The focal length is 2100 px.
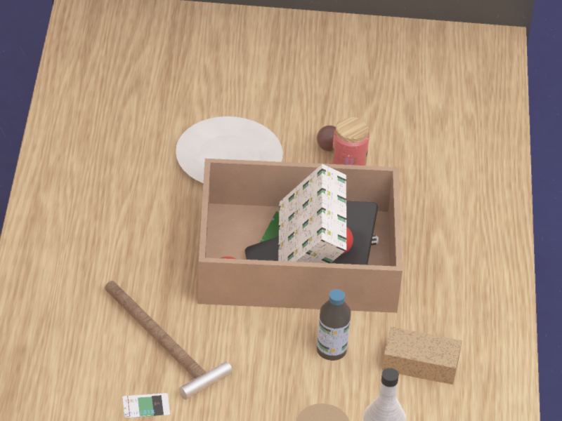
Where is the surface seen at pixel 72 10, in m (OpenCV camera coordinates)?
(-0.480, -0.463, 4.833)

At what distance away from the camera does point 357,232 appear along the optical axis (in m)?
4.294

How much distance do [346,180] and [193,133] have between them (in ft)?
1.285

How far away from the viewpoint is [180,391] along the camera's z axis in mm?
4000

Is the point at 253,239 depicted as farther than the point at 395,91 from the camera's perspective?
No

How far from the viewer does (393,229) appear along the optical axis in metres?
4.226

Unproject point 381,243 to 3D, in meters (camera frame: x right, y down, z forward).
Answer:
(0.207, 0.069, 4.327)

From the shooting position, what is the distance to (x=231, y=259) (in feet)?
13.480

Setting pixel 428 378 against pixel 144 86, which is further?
pixel 144 86

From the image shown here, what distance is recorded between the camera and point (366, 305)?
13.710 ft

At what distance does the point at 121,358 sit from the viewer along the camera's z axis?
4.068 m

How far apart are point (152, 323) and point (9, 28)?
1.945 m

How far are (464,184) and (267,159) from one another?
1.395 feet

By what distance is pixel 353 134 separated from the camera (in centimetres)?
437.2

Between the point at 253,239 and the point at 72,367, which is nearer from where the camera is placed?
the point at 72,367

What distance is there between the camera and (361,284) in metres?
4.137

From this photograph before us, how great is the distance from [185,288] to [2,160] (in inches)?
54.09
